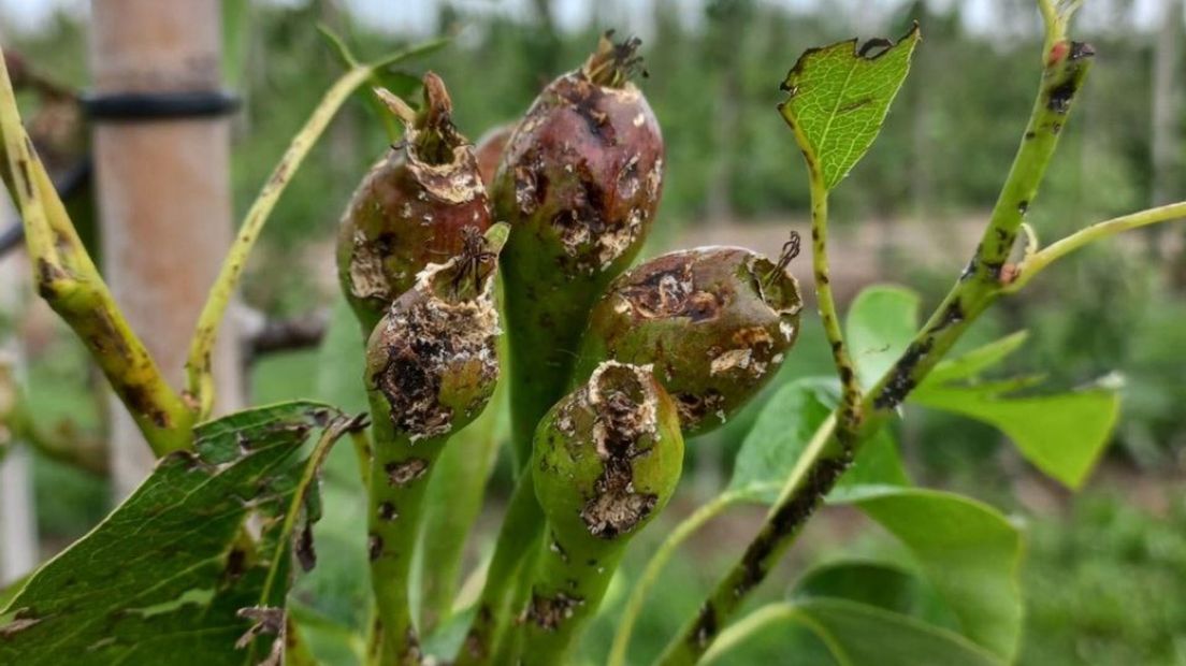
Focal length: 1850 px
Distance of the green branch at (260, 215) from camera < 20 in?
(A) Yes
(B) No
A
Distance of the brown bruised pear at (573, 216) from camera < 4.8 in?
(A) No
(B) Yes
A
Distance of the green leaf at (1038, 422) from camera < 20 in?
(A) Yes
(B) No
A
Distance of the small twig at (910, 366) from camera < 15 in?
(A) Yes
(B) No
A
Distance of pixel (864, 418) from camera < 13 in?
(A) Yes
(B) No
A
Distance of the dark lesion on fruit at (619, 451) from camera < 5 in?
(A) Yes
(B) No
B
